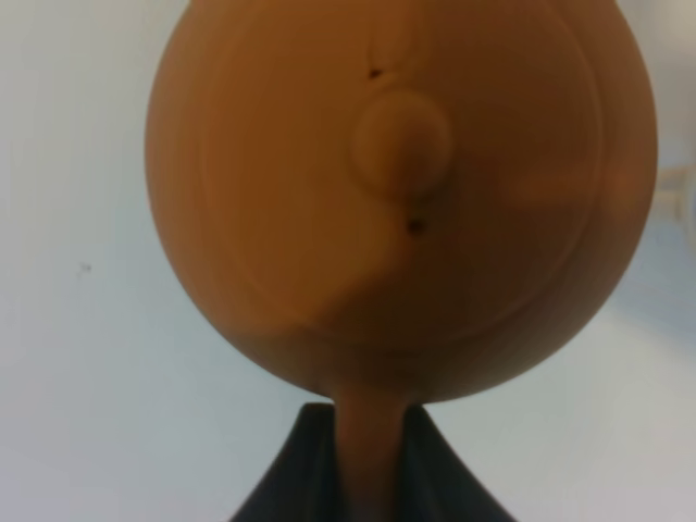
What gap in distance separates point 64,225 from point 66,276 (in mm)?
22

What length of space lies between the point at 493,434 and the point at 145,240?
0.17 m

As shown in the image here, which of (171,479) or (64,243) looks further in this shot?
(171,479)

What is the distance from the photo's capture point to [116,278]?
277 millimetres

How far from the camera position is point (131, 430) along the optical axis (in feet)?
1.03

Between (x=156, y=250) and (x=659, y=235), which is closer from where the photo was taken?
(x=659, y=235)

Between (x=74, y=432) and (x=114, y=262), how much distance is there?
9.2 cm

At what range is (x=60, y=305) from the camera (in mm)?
282

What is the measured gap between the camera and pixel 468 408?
1.006 feet

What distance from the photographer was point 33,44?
246mm

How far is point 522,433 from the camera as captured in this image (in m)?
0.29

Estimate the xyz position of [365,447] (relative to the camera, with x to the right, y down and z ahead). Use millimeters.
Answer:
(3, 28, 96)

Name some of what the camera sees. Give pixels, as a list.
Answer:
- brown teapot (402,196)
- lid knob (402,141)

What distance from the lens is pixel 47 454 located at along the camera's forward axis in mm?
316

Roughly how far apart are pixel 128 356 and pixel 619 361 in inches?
7.92

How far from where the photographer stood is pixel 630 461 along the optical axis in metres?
0.26

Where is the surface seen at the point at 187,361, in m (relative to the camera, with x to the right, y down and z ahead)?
(-0.072, 0.047, 0.297)
